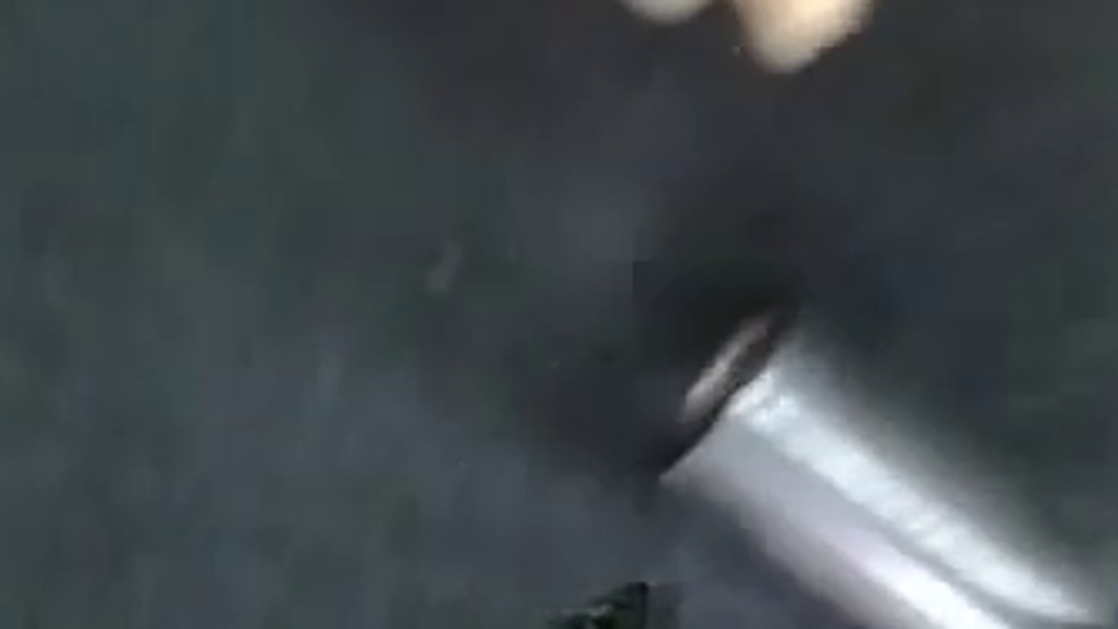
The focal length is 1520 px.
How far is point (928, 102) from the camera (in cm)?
12.0
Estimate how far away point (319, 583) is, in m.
0.14
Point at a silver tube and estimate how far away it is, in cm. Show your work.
Pixel: (861, 506)
Edge pixels: (827, 600), (952, 435)
Span in the image = sqrt((952 - 827)^2 + (600 - 435)^2) = 207 px
Actual span ≈ 1.9 cm
Distance from the camera = focal length * actual span / span in the image = 1520 * 1.9 / 207 = 14.0 cm
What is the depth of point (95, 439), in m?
0.14
